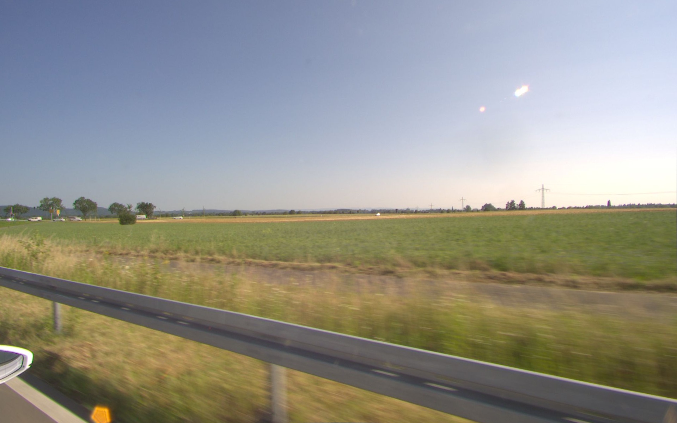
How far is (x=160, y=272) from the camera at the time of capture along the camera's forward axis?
288 inches

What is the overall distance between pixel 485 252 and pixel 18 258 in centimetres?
1397

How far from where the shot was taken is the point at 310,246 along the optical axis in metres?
16.1

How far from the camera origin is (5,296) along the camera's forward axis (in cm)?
685

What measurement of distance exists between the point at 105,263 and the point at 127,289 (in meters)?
3.25

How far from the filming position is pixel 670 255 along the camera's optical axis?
962 cm

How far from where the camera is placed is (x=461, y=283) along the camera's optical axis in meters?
8.30

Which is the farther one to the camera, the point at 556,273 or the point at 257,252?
the point at 257,252

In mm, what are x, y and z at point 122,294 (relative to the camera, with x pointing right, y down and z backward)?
(-4267, 1442, -6821)

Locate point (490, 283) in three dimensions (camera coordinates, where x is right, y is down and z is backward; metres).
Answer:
(3.53, 1.48, -8.08)

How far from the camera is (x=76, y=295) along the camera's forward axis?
4.26 metres

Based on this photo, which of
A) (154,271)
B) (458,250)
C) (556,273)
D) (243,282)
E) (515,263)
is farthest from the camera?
(458,250)

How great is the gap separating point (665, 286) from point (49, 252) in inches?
613

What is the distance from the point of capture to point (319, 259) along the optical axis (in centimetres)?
1219

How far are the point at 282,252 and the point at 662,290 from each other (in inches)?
421

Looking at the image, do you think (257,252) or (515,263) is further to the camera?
(257,252)

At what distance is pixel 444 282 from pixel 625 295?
3.43 meters

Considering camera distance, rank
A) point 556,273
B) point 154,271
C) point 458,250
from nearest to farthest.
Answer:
point 154,271 < point 556,273 < point 458,250

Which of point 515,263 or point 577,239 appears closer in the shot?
point 515,263

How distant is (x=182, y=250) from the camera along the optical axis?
52.9ft

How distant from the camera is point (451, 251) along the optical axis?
1270cm

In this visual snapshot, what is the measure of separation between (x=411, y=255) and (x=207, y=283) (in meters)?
6.56

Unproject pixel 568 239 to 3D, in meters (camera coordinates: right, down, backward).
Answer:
(9.41, 0.85, -14.19)
